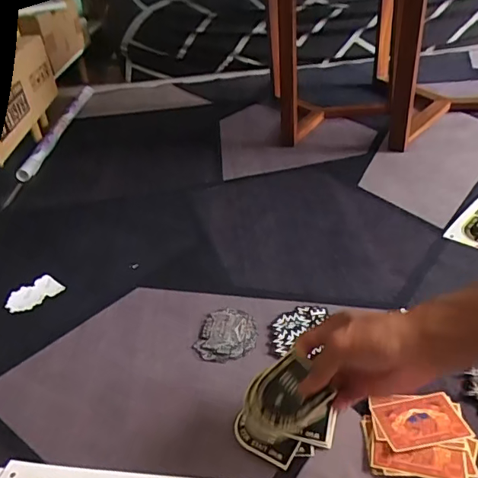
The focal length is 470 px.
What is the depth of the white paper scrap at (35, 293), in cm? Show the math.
Opposite edges: (5, 309), (58, 281)
True size ≈ 8.4 cm
Size in the image = √((58 - 5)² + (309 - 281)²) = 60 px
Distance = focal length · true size / size in the image = 470 · 8.4 / 60 = 65.8 cm
